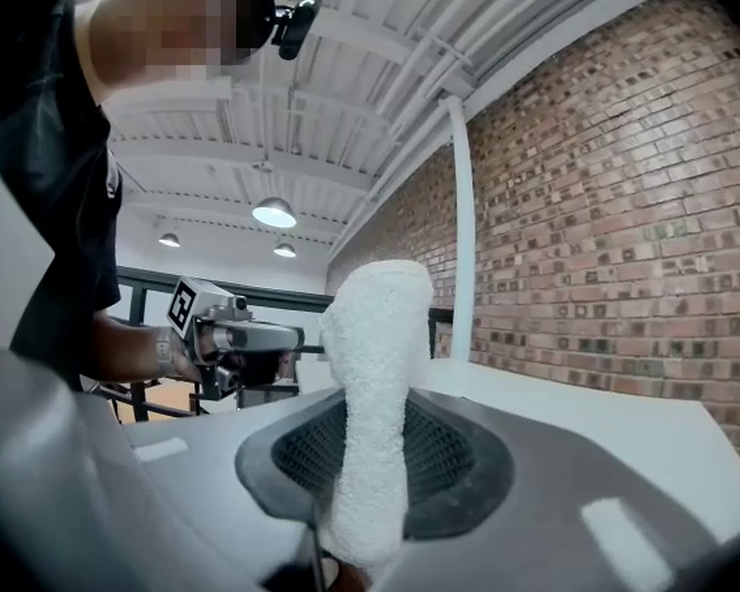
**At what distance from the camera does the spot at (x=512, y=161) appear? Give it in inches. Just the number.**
30.1

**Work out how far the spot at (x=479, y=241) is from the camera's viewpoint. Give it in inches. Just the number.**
37.7

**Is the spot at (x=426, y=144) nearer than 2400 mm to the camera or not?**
yes

